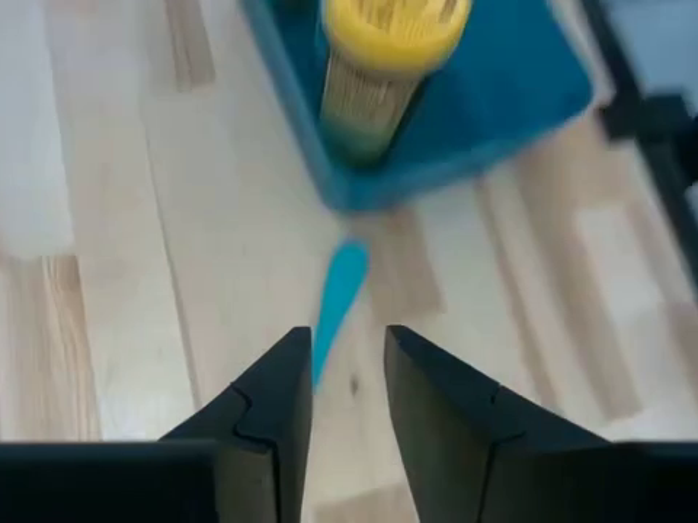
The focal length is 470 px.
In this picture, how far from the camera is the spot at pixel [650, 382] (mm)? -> It's about 258 millimetres away.
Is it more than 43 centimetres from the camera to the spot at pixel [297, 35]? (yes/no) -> No.
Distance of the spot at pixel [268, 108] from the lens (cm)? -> Depth: 25.9 centimetres.
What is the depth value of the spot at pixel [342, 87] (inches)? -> The spot at pixel [342, 87] sits about 7.2 inches away.
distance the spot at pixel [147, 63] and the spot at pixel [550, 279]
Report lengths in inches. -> Around 9.9 inches, point to point.
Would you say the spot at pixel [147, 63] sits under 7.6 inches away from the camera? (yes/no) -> No.
